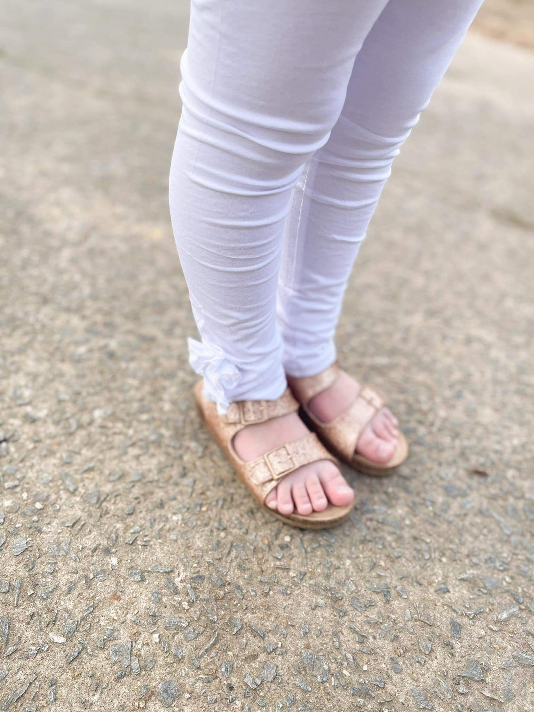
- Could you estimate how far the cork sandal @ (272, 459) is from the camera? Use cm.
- 61.9 centimeters
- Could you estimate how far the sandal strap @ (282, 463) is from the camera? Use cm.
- 61.8 centimeters
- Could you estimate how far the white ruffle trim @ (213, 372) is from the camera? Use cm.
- 59.7 centimeters
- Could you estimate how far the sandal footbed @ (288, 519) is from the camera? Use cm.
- 60.8 centimeters
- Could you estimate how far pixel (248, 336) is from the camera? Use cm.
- 57.8 centimeters
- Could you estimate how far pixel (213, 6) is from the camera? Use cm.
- 44.6 centimeters
